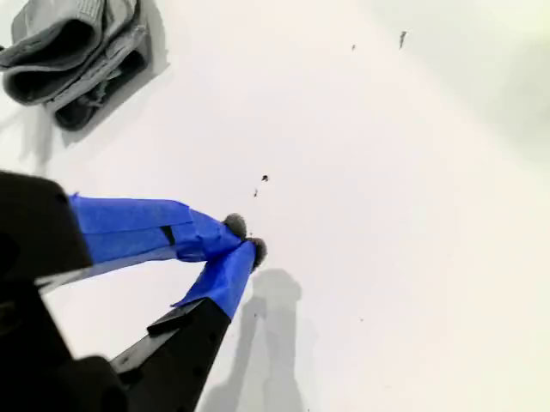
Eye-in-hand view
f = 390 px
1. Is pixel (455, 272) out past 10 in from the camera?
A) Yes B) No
B
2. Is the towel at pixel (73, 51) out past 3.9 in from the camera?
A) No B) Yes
B
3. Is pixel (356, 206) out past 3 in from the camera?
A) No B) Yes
B
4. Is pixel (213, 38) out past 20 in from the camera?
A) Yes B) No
B
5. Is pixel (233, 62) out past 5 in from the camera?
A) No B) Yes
B
